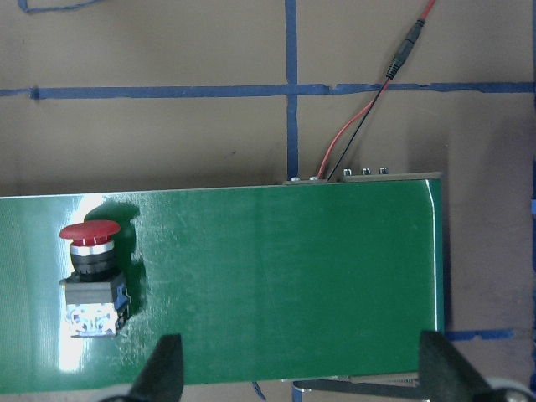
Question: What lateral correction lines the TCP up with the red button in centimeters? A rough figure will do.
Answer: left: 14 cm

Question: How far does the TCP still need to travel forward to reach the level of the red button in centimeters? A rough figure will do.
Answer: approximately 12 cm

